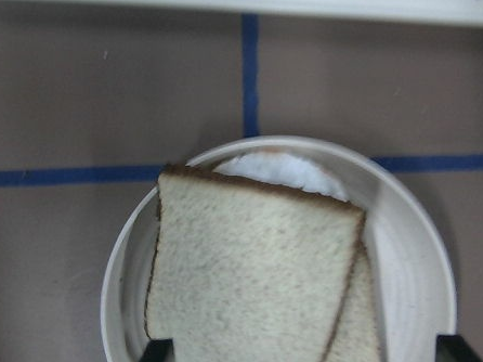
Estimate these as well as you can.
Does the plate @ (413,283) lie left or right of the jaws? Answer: Right.
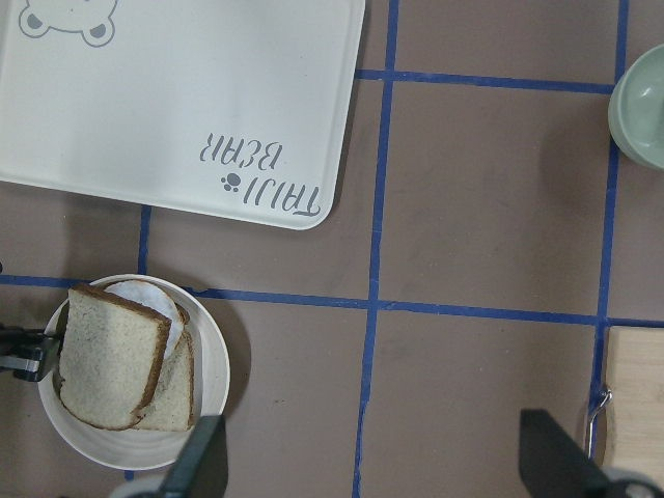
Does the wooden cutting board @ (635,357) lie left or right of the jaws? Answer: Right.
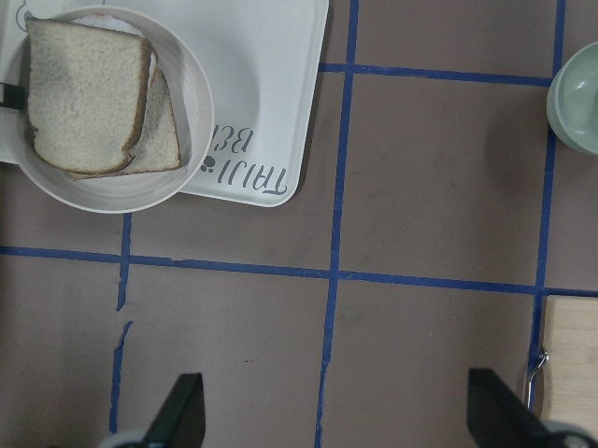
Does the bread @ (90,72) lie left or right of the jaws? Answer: Left.
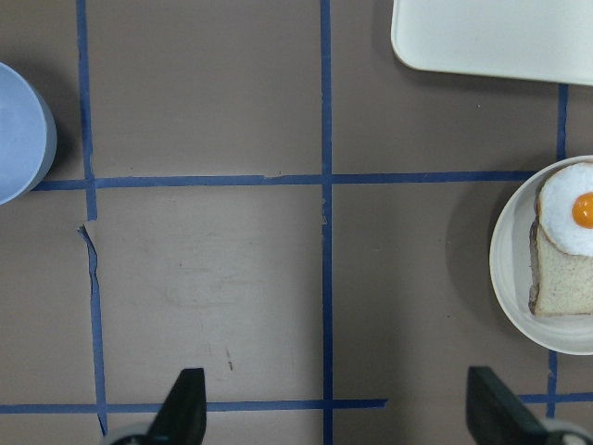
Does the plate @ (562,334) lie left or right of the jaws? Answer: Right.
